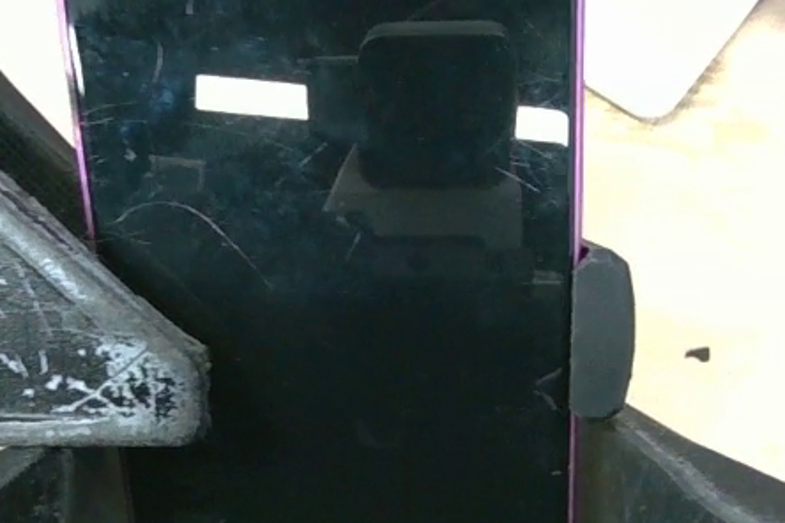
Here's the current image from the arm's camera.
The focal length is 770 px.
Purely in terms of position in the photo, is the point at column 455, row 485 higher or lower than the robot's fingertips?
The point at column 455, row 485 is lower in the photo.
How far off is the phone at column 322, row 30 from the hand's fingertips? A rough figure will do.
The gap is 7 cm.
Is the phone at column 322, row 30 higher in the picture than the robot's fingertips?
Yes.
